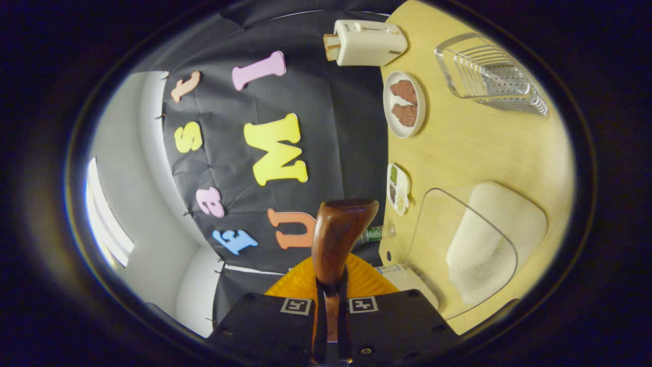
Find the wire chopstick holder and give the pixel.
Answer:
[489,71]

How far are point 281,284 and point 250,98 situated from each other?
83.2 centimetres

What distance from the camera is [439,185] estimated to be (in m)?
0.304

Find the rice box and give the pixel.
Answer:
[479,244]

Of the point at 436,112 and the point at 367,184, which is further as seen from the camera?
the point at 367,184

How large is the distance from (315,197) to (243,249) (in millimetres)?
765

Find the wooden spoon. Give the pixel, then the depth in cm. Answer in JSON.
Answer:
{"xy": [338, 234], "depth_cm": 8.2}

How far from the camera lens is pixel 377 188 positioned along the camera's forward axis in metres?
0.776

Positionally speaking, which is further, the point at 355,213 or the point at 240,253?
the point at 240,253

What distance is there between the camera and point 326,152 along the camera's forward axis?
0.721 m

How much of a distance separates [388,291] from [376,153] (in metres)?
0.698

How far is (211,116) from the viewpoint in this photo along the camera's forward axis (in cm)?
64.9

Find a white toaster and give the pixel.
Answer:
[367,43]

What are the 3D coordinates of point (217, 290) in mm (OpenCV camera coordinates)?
(-879, 937, 794)

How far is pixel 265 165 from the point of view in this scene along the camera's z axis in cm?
78.3

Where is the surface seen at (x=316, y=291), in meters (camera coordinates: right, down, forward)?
(-0.007, 0.074, 0.081)

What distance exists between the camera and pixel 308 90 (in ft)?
1.922

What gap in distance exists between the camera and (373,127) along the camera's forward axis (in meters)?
0.647

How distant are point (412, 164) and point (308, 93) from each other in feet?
1.751

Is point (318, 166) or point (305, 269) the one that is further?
point (318, 166)

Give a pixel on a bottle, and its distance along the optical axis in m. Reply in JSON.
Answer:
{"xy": [374, 234], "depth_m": 0.600}

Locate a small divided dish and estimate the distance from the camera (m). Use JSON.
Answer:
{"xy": [397, 188], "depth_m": 0.548}

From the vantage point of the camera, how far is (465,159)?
20.4 centimetres
